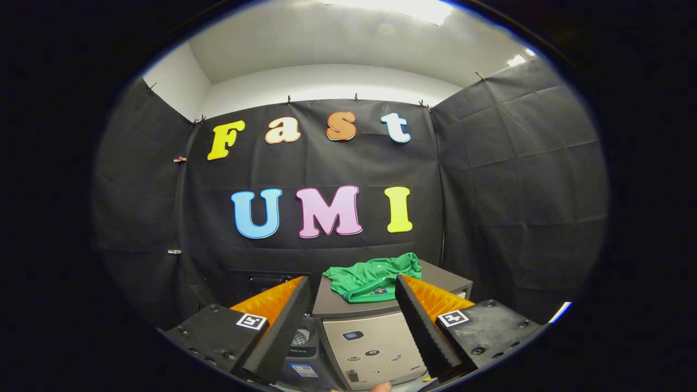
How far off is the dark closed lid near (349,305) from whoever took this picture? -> 334 mm
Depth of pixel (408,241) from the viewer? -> 992 mm
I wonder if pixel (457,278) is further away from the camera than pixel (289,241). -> no
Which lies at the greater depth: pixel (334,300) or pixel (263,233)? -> pixel (263,233)
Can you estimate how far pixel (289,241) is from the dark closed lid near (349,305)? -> 676 mm
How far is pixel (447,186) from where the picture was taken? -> 1020 mm
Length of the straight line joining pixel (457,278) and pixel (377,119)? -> 1179 mm
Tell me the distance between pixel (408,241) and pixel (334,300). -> 730 mm
